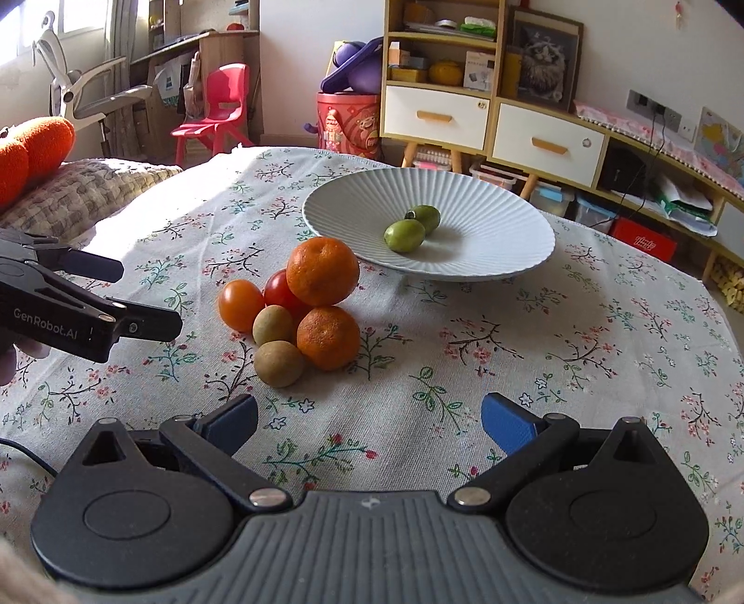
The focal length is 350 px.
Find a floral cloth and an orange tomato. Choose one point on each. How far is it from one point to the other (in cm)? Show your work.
Floral cloth: pixel (558, 353), depth ≈ 21.4 cm
Orange tomato: pixel (241, 305), depth ≈ 20.5 cm
Gap across the image ≈ 21.3 cm
Depth gap = 21.4 − 20.5 = 0.9 cm
Straight-line distance = √(gap across the image² + depth gap²) = √(21.3² + 0.9²) = 21.3 cm
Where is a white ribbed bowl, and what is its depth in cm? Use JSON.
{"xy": [488, 223], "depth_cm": 30.2}
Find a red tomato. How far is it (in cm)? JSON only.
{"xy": [278, 288], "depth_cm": 21.1}
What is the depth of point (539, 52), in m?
0.867
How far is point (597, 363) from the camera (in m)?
0.208
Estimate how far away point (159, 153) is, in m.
1.594
